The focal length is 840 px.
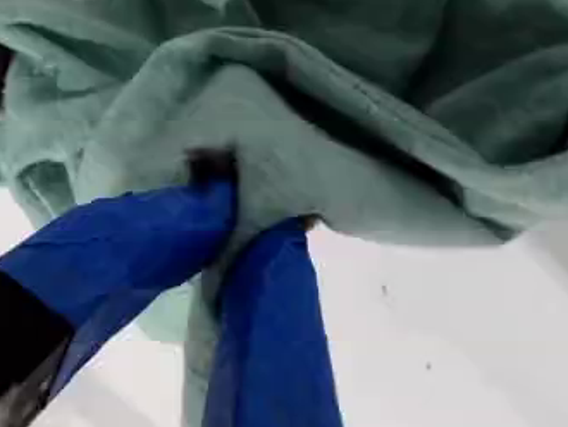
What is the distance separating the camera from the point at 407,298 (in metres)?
0.300

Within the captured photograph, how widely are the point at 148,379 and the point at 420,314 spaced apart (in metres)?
0.159

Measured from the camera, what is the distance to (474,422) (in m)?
0.296

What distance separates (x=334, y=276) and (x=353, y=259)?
0.012m

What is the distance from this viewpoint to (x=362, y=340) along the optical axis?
0.317 m

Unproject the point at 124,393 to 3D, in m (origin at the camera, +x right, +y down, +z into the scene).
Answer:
(-0.080, 0.090, 0.415)

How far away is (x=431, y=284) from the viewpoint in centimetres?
29.3

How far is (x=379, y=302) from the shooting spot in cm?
30.7

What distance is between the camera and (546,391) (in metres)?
0.278

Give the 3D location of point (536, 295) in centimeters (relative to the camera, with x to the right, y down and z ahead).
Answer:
(8.0, 2.6, 27.2)

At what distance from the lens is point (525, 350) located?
0.278 meters

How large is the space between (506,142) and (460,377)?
0.115 metres

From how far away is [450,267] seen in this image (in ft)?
0.941

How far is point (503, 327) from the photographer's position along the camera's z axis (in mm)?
282

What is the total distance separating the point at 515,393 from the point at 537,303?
3.4 cm

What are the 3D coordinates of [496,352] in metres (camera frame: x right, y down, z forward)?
(0.071, 0.047, 0.285)
